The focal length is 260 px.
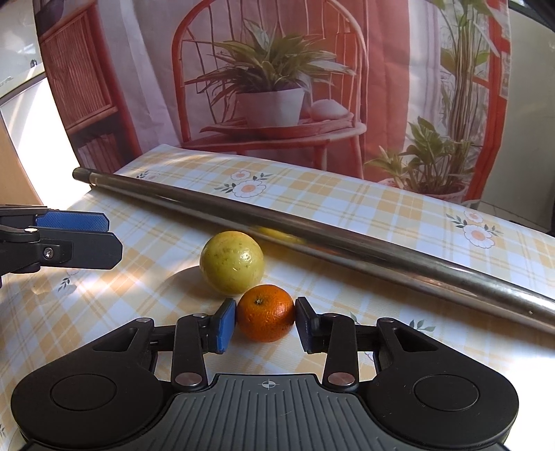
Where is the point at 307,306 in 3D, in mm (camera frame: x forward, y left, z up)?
(121, -20, -31)

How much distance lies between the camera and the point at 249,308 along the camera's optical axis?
0.438 ft

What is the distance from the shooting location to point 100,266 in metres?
0.110

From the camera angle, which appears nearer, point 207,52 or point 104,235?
point 104,235

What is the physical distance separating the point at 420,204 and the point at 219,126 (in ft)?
1.466

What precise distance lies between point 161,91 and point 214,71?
0.406 ft

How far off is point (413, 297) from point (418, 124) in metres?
0.555

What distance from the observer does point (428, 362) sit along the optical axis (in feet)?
0.182

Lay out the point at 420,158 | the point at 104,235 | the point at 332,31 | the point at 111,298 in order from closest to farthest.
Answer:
the point at 104,235 < the point at 111,298 < the point at 332,31 < the point at 420,158

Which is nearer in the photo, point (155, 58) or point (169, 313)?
point (169, 313)

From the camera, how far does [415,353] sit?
0.198 ft

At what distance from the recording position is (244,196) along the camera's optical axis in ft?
0.971

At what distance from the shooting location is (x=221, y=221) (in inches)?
9.51

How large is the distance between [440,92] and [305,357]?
663 mm

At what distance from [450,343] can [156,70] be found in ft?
2.059

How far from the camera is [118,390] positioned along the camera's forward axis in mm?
46

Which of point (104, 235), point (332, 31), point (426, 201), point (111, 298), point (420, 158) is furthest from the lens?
point (420, 158)

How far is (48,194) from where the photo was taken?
1.979ft

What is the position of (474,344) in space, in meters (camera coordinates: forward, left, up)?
(0.127, -0.146, -0.072)

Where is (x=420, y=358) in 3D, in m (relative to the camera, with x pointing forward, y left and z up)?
(0.058, -0.043, -0.033)

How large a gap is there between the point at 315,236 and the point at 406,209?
0.126 meters

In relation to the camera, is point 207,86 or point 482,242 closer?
point 482,242

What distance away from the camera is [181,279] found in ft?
0.701
